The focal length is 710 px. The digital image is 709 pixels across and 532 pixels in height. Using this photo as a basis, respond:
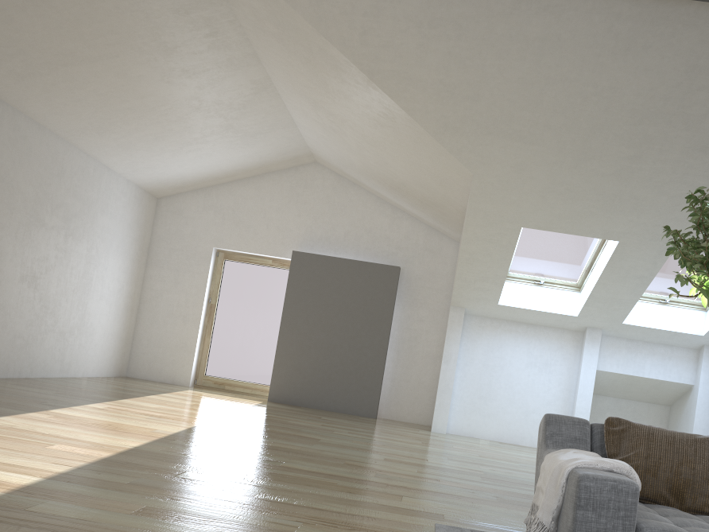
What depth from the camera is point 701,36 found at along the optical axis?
16.8ft

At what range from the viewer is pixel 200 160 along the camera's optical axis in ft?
32.9

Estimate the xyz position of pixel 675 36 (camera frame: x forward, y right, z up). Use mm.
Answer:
(5155, 2331, 1666)

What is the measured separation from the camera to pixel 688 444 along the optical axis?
2.73m

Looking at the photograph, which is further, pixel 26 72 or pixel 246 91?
pixel 246 91

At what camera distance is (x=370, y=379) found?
10.1 m

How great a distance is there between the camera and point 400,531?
3.31 metres

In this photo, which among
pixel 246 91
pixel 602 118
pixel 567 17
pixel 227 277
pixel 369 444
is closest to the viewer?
pixel 567 17

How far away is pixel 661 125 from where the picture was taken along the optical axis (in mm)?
5911

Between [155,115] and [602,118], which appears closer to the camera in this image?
[602,118]

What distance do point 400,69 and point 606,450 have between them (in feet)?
13.2

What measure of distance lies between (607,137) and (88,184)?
20.6 feet

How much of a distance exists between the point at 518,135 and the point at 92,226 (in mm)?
5711

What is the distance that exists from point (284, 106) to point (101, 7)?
9.53ft

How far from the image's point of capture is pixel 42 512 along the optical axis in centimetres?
280

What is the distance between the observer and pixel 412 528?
11.2 ft

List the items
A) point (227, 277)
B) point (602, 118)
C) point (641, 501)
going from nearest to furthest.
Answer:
point (641, 501) < point (602, 118) < point (227, 277)

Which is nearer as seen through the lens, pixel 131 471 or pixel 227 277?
pixel 131 471

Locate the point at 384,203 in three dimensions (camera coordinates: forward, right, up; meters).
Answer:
(10.83, 0.46, 0.94)

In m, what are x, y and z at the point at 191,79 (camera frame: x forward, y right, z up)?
(7.73, -1.68, 1.93)

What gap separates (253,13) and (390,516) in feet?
14.9

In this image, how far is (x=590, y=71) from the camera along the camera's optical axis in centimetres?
560

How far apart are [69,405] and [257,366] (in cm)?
471
